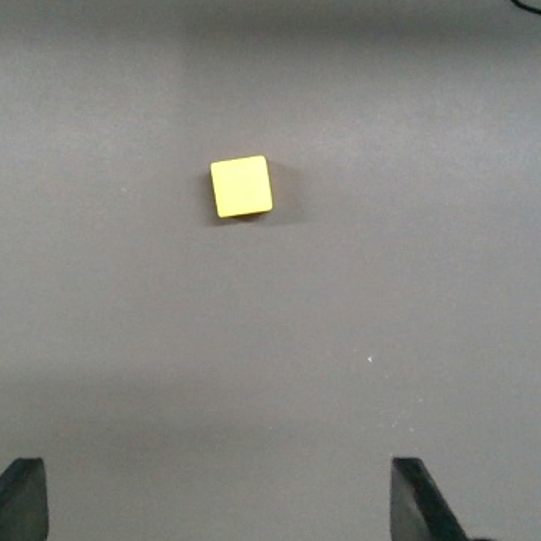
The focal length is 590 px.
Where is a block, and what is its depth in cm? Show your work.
Pixel: (239, 187)
Endpoints: (237, 159), (247, 217)
Apparent size = √((247 − 237)² + (217 − 159)²) = 59 px
Actual size ≈ 5.4 cm
Depth = focal length × actual size / apparent size = 590 × 5.4 / 59 = 54.0 cm
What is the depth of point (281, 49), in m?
0.568
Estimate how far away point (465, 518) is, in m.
0.609
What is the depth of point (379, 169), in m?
0.575
